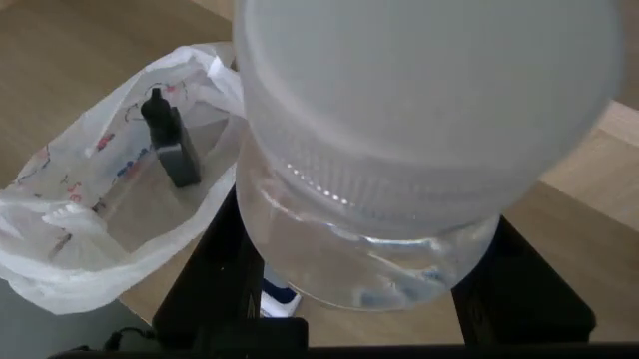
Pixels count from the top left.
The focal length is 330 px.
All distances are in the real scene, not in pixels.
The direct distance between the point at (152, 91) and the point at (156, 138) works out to 5.8 cm.
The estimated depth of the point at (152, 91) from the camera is 39.9 cm.
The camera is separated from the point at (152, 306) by 37.0 cm.
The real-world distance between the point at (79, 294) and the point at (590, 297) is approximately 61.1 cm.
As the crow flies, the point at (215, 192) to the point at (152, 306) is 14.9 cm.
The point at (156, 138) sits 40.0 cm from the camera.
